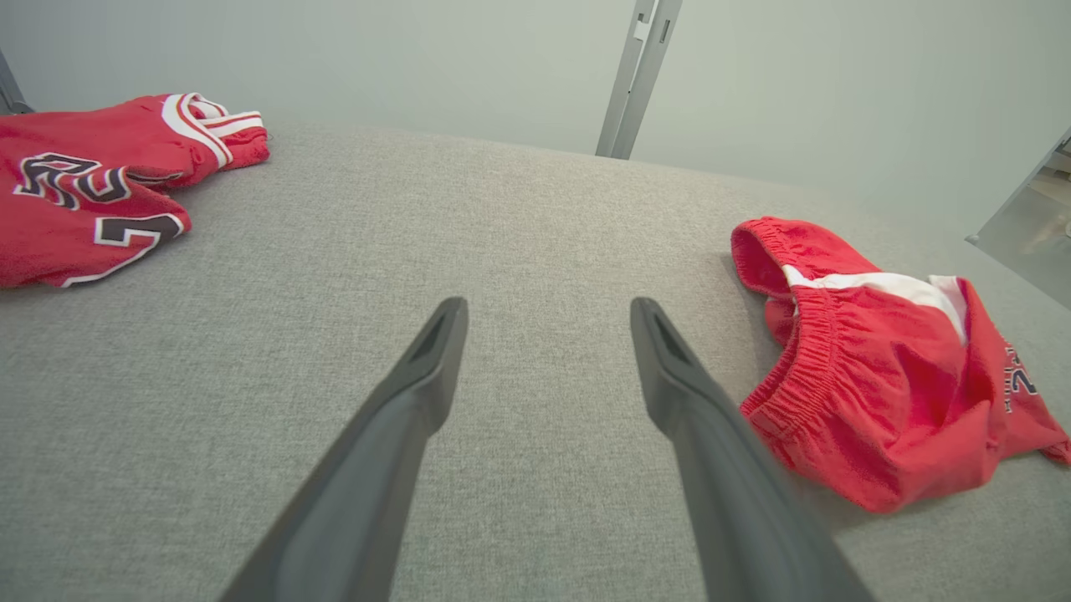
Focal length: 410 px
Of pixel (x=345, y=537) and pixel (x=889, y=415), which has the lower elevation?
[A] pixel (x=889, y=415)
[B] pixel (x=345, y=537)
A

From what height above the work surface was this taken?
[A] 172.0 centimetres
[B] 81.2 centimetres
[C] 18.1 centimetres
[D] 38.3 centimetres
C

